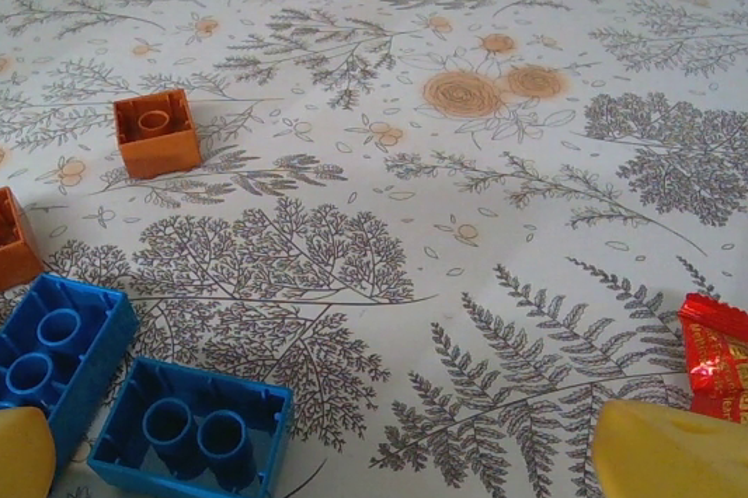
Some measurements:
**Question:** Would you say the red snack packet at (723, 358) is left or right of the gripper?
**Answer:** right

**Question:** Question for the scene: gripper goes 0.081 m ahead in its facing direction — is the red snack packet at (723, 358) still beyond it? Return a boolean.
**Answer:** False

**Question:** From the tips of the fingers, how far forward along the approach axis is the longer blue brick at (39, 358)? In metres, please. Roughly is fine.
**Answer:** 0.06

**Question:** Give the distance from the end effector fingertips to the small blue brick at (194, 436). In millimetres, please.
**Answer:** 72

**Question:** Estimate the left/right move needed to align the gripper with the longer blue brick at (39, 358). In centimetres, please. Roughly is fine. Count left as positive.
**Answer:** 8

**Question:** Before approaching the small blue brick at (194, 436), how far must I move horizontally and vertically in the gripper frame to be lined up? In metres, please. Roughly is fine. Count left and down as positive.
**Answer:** [0.03, 0.05]

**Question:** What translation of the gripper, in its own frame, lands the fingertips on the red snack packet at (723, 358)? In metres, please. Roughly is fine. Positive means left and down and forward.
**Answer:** [-0.12, 0.03, 0.06]

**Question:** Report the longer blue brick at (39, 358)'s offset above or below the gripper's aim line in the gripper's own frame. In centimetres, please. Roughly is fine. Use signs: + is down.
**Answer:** 3

